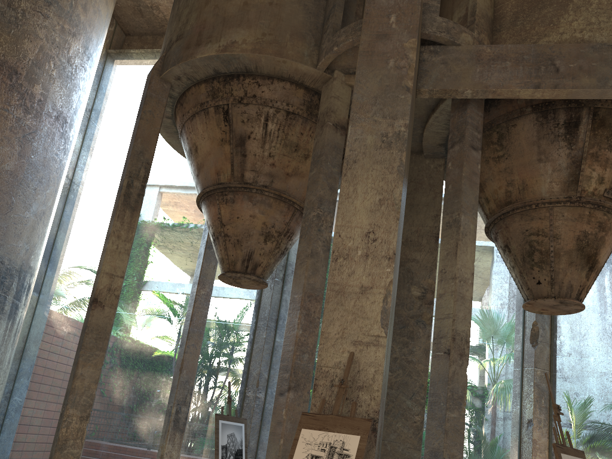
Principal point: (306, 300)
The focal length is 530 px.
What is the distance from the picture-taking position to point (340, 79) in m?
7.52

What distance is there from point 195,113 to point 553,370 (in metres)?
37.5

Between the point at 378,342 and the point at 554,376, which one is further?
the point at 554,376

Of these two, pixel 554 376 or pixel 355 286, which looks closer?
pixel 355 286

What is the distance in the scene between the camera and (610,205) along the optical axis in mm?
6998

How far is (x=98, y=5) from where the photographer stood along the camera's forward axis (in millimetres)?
10599

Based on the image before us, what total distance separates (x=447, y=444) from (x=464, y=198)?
3.03 metres

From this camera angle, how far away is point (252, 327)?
37.6 metres

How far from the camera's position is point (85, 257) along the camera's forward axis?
23681 millimetres

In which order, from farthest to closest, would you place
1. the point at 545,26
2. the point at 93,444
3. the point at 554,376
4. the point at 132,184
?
the point at 554,376 → the point at 93,444 → the point at 132,184 → the point at 545,26

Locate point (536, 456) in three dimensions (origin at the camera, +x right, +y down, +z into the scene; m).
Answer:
(4.09, 2.78, 9.33)

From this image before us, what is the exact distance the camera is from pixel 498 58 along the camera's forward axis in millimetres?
6467

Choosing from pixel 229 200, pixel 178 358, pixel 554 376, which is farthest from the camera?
pixel 554 376

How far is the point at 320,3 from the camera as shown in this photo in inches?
302

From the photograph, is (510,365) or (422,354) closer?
(422,354)

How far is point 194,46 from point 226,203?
227 centimetres

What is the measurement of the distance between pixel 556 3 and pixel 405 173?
339cm

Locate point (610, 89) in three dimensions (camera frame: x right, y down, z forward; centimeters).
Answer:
(353, -244, 609)

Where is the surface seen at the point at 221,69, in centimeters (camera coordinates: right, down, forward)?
(-124, -338, 769)

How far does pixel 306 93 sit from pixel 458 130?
2.34 meters

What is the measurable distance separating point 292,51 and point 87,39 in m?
5.35

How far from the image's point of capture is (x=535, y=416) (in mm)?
9489

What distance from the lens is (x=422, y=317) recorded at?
27.6 ft
